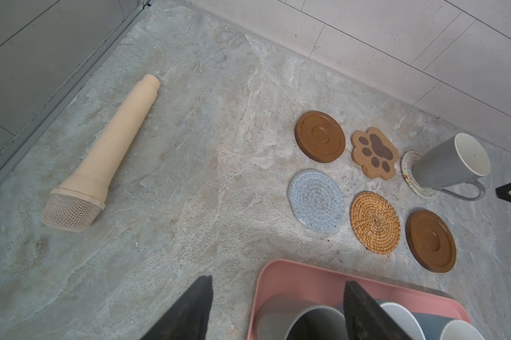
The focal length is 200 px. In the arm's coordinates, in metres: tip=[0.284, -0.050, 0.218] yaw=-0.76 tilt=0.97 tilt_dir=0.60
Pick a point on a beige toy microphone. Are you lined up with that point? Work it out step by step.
Beige toy microphone: at (103, 152)
Spot straight below the gripper: (227, 283)
Gap right in the picture ~ -0.175 m
Gap up in the picture ~ 0.142 m
Picture right, in the arm's axes = (cos(yaw), sin(yaw)) = (cos(-0.76), sin(-0.76)) = (0.725, -0.689)
Picture up, in the arm's axes = (-sin(yaw), cos(yaw)) = (0.689, 0.725)
Move = gap right * picture right + gap up * picture up = -0.175 * (0.725, -0.689) + 0.142 * (0.689, 0.725) = (-0.029, 0.224) m
New position = tip + move = (0.284, -0.050) + (-0.029, 0.224) = (0.255, 0.174) m
Distance to move = sqrt((-0.029)**2 + 0.224**2) = 0.226 m
Lined up (within 0.02 m)? 0.226 >= 0.02, so no
